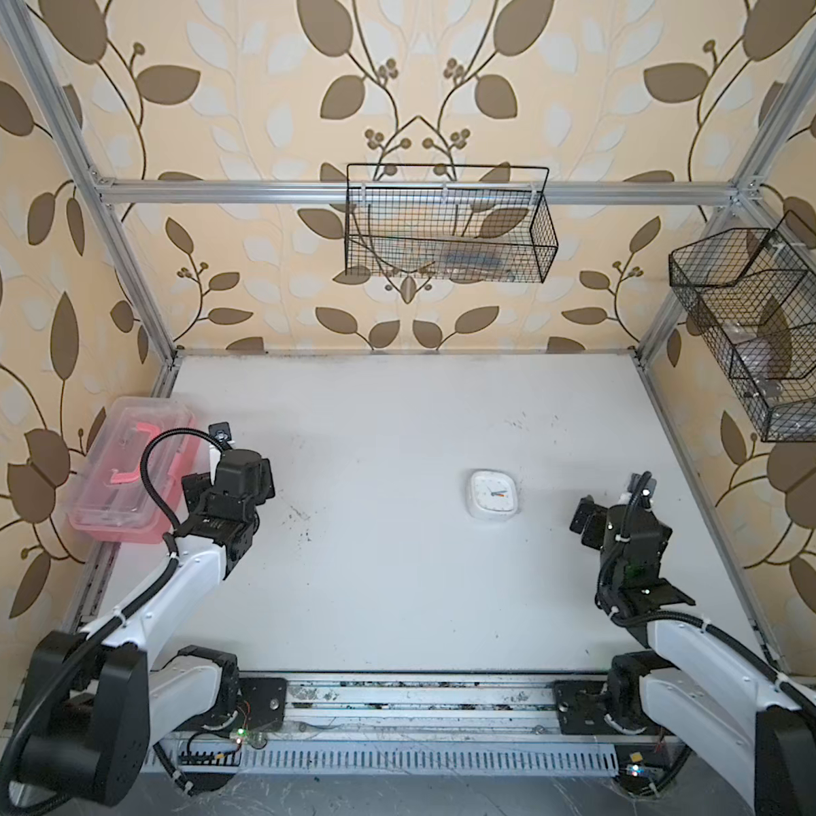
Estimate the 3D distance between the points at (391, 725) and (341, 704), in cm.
8.1
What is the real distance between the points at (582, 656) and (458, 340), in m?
0.720
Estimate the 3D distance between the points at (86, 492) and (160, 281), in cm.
48.6
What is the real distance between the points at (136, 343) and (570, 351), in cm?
104.3
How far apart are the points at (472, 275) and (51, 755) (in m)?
0.826
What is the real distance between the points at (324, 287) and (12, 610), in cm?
80.1
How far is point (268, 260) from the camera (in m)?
1.068
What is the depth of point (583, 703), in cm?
75.9
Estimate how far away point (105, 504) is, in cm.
90.2
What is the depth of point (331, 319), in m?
1.196
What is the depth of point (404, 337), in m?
1.235
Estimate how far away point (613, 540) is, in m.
0.683
